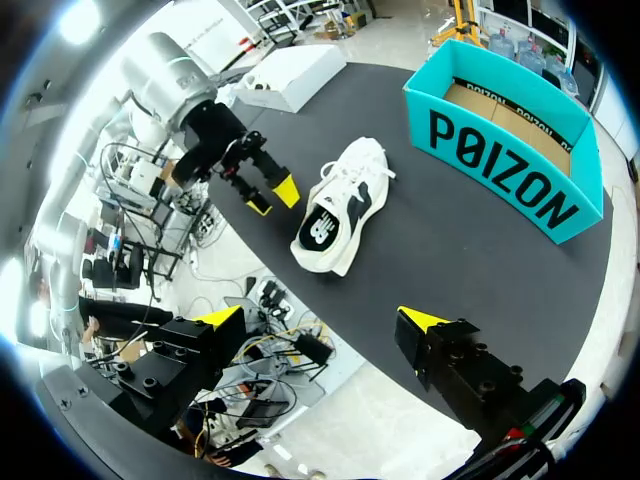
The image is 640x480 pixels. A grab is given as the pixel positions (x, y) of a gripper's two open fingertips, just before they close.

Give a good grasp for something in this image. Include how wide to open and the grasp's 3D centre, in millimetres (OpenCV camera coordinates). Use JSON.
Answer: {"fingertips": [[256, 183], [287, 159]], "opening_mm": 52, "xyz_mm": [-63, -82, 257]}

